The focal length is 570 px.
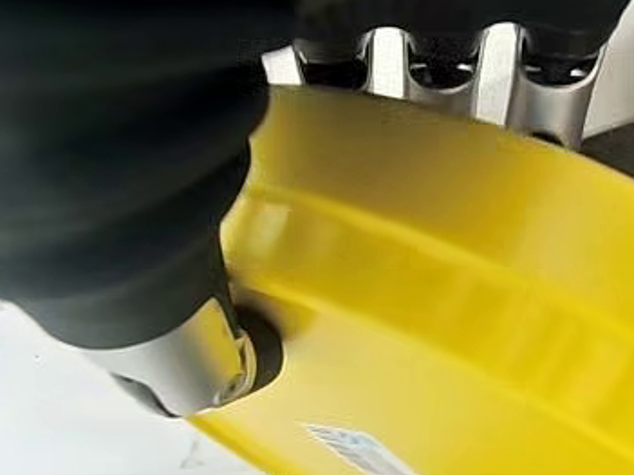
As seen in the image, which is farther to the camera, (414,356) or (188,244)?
(414,356)

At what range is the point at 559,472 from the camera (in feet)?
0.362

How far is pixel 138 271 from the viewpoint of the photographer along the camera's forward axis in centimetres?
6.6

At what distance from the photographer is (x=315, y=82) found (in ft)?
0.375

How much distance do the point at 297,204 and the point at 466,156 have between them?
0.028 meters

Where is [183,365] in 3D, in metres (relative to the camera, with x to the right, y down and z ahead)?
(-0.020, 0.019, 0.087)

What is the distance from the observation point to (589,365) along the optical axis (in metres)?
0.078

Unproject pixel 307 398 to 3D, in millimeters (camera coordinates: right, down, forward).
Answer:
(-2, 39, 137)

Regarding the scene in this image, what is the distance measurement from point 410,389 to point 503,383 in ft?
0.105

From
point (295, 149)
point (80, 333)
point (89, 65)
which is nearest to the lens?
point (89, 65)

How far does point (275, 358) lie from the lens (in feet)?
0.394

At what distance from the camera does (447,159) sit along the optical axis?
0.087 metres

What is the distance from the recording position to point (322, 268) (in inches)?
3.58

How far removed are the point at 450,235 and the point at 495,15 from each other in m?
0.034

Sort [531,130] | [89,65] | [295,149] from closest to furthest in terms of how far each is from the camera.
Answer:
[89,65], [295,149], [531,130]

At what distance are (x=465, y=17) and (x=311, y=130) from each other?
30mm

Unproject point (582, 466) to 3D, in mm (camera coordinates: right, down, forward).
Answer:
(51, 44, 103)

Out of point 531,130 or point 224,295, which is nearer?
point 224,295

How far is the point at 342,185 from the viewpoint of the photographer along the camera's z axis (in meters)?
0.091

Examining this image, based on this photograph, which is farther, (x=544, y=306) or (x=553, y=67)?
(x=553, y=67)

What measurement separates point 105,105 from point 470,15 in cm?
5.7

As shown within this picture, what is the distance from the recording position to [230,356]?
0.096 metres
